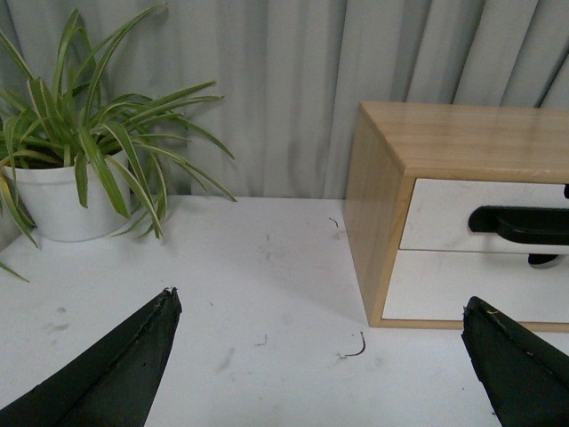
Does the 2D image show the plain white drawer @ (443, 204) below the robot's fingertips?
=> no
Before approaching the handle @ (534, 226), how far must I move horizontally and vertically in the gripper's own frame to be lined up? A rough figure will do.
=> right: 0.22 m, then down: 0.10 m
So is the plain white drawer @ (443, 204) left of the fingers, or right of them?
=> right
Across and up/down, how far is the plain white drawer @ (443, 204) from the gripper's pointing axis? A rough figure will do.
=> right: 0.14 m, then down: 0.09 m
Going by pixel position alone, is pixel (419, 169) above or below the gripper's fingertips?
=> above
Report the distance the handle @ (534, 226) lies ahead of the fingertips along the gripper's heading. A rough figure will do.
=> 0.20 m
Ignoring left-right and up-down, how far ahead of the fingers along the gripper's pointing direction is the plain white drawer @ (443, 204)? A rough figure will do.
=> 0.22 m
